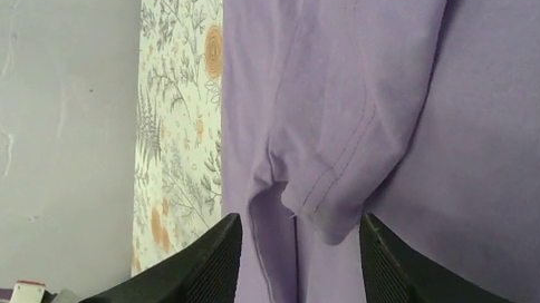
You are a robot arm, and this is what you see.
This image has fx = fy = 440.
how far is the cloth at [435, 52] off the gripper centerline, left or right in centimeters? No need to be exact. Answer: Right by 5 cm
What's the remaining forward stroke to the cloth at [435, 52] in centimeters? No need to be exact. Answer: 4 cm
